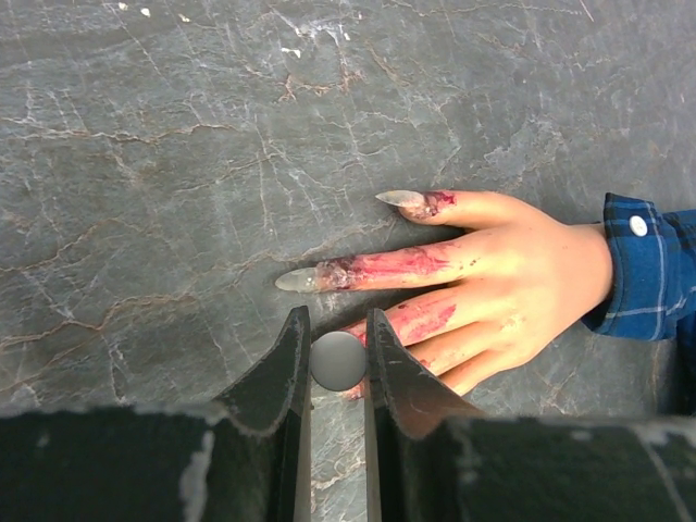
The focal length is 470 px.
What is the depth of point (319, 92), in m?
0.202
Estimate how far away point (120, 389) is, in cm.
14.3
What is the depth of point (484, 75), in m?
0.278
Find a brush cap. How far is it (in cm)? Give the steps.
Pixel: (338, 361)
Edge pixels: (339, 331), (339, 392)
Apparent size = 392 − 331 = 61 px
Real size ≈ 1.6 cm
Distance from the camera = focal length × real size / apparent size = 470 × 1.6 / 61 = 12.3 cm
